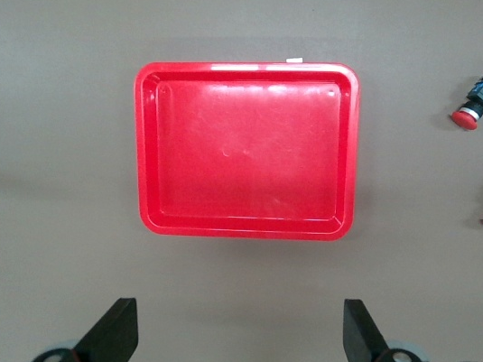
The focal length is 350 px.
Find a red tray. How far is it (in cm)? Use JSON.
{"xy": [246, 148], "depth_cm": 58.0}
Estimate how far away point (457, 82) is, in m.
0.552
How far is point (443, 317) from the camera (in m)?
0.616
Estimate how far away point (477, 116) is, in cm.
53.5
